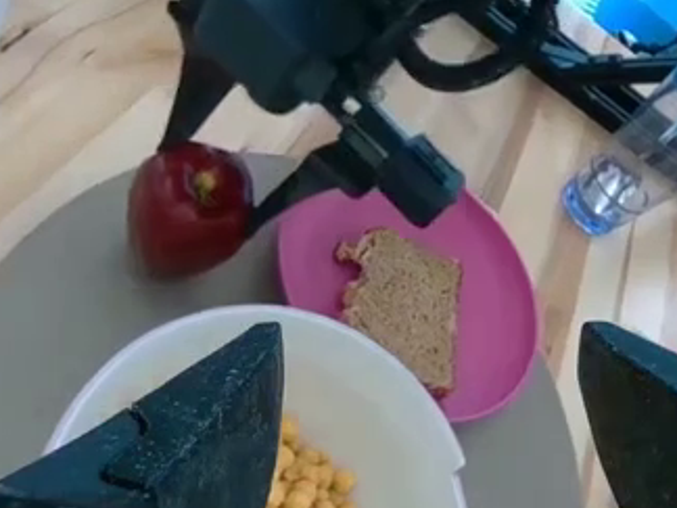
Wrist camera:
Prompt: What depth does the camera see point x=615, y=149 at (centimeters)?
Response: About 56.5 cm.

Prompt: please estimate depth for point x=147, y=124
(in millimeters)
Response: I'd estimate 448 mm.

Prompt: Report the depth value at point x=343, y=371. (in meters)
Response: Looks like 0.329 m.

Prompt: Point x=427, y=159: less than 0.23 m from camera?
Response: no

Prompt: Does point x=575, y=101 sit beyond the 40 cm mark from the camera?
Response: yes

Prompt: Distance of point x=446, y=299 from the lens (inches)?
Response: Roughly 18.3 in.

